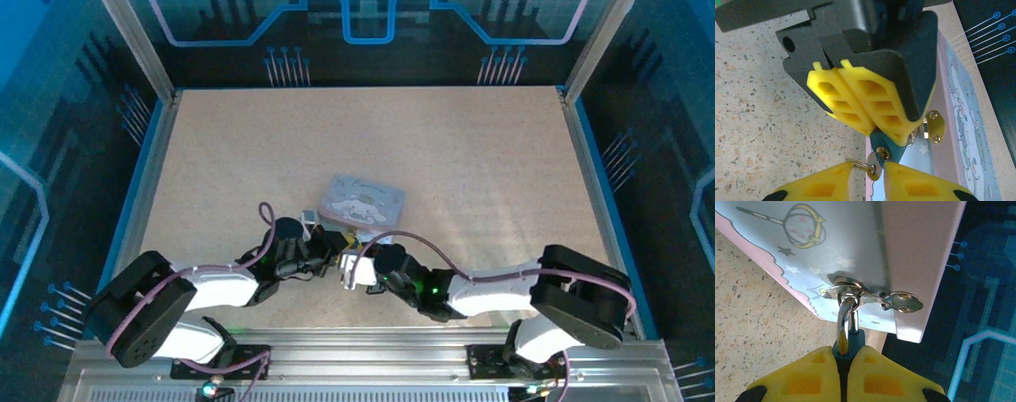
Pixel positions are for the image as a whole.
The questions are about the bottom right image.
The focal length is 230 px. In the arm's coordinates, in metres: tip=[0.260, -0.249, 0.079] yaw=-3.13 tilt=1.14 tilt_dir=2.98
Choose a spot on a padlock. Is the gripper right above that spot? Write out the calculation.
Padlock: at (845, 339)
Spot straight below the gripper: (721, 309)
Error right in the image ≈ 0.000 m
Error up in the image ≈ 0.014 m, ignoring height (the point only appears below the landing spot because of the viewpoint)
Image right, in the arm's axes = (cos(yaw), sin(yaw)) = (cos(-3.13), sin(-3.13)) = (-1.000, -0.012)
Image up, in the arm's axes = (-sin(yaw), cos(yaw)) = (0.012, -1.000)
Move = error right · image right + error up · image up = 0.000 · (-1.000, -0.012) + 0.014 · (0.012, -1.000) = (0.000, -0.014) m
New position = tip + move = (0.260, -0.249) + (0.000, -0.014) = (0.260, -0.263) m
Length of the move = √(0.000² + (-0.014)²) = 0.014 m
Lined up (within 0.02 m)? 0.014 < 0.02, so yes
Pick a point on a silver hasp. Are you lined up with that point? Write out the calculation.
Silver hasp: at (847, 289)
Spot straight below the gripper: (721, 309)
Error right in the image ≈ 0.018 m
Error up in the image ≈ 0.021 m
Image right, in the arm's axes = (cos(yaw), sin(yaw)) = (cos(-3.13), sin(-3.13)) = (-1.000, -0.012)
Image up, in the arm's axes = (-sin(yaw), cos(yaw)) = (0.012, -1.000)
Move = error right · image right + error up · image up = 0.018 · (-1.000, -0.012) + 0.021 · (0.012, -1.000) = (-0.018, -0.021) m
New position = tip + move = (0.260, -0.249) + (-0.018, -0.021) = (0.242, -0.270) m
Length of the move = √((-0.018)² + (-0.021)²) = 0.028 m
Lined up (within 0.02 m)? 0.028 ≥ 0.02, so no
